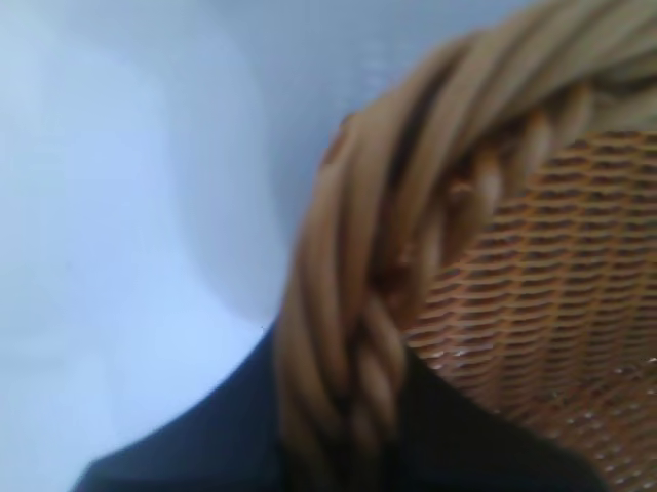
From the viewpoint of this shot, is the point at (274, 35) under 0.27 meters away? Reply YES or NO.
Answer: YES
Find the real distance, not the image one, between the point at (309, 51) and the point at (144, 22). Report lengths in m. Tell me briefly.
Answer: Somewhere around 0.049 meters.
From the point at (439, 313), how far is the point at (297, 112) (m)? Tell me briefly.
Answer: Straight line: 0.081 meters.
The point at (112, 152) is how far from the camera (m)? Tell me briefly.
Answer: Around 0.164 meters.
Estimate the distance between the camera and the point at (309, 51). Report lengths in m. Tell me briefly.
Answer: About 0.167 meters.
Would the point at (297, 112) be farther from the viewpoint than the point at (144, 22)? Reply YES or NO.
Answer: YES
